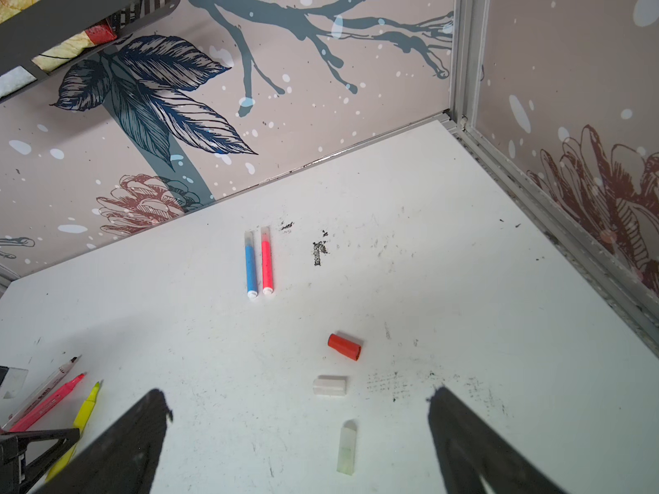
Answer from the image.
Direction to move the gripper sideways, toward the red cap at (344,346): right.
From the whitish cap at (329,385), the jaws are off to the left as seen in the photo.
